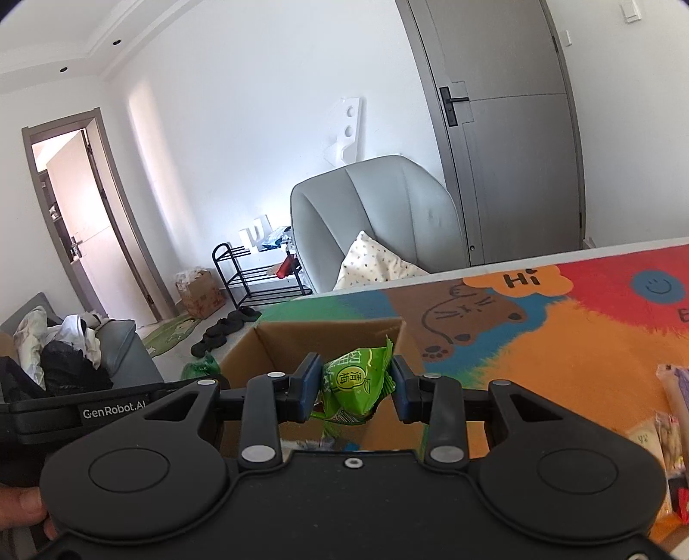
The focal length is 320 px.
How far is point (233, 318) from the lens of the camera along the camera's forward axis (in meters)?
2.095

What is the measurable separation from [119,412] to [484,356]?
32.9 centimetres

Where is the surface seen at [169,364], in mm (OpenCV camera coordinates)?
(-1253, 545, 1885)

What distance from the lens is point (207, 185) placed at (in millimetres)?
2107

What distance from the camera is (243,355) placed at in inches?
11.23

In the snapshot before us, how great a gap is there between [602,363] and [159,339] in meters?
2.752

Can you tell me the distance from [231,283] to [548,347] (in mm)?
2383

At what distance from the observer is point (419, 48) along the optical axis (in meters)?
1.399

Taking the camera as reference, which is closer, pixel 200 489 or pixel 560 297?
pixel 200 489

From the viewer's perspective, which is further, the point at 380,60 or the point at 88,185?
the point at 88,185

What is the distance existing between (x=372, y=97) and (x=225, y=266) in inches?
63.38

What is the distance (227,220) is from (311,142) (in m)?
0.882

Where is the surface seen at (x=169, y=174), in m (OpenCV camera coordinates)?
(-1.444, -0.861, 2.126)

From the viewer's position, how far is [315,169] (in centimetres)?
189.0

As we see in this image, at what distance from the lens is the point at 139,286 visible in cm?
241.3

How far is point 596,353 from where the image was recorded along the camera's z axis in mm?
263

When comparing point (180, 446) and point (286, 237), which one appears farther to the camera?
point (286, 237)

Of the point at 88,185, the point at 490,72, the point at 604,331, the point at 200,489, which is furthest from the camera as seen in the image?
the point at 88,185

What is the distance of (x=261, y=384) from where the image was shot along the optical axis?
0.295 ft

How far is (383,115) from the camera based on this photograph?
164.4 cm

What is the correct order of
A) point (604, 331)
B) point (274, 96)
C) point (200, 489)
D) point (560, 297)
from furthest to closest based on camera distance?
point (274, 96)
point (560, 297)
point (604, 331)
point (200, 489)

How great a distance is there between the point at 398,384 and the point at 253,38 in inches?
87.46

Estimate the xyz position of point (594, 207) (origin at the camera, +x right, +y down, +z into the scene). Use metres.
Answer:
(1.384, -0.443, 1.436)
